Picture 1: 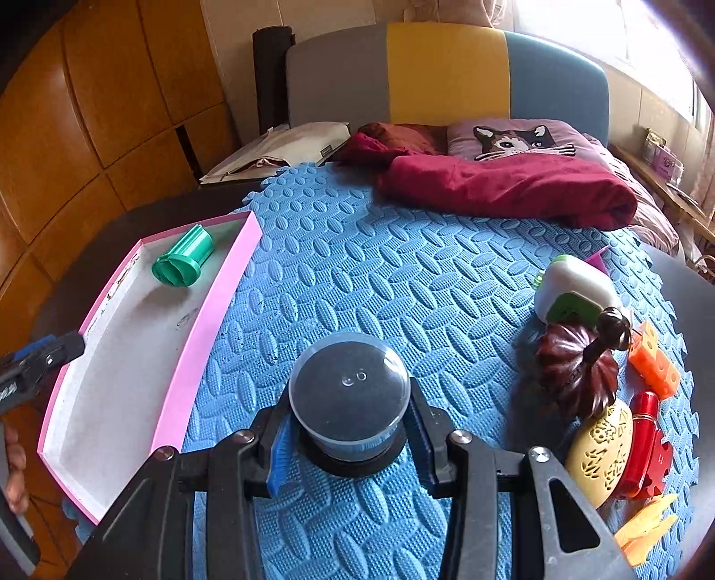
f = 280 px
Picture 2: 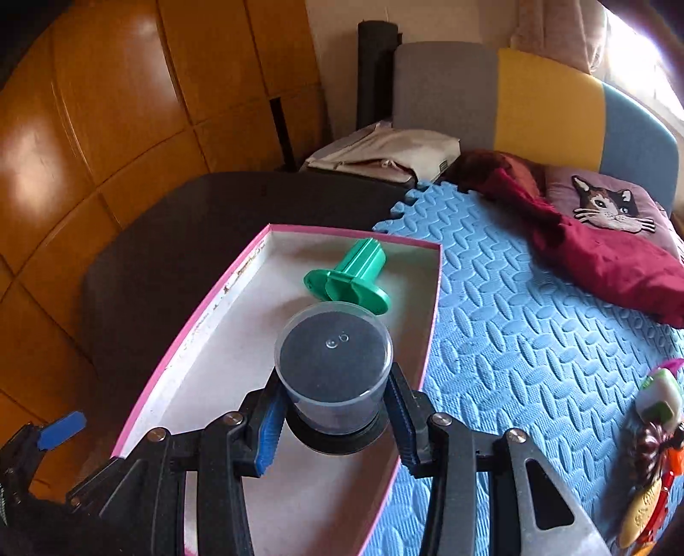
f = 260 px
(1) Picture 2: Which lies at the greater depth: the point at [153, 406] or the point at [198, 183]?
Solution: The point at [198, 183]
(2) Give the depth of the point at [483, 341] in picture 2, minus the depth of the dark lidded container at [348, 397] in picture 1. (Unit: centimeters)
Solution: 9.7 cm
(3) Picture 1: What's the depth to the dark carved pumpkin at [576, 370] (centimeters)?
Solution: 10.4 cm
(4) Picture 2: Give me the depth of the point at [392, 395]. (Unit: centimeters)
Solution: 9.4 cm
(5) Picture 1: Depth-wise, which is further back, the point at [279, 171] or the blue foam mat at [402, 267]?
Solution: The point at [279, 171]
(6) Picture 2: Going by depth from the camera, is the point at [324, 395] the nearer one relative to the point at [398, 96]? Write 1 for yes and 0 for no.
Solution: 1
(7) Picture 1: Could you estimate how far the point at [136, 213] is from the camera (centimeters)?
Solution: 53.8 cm
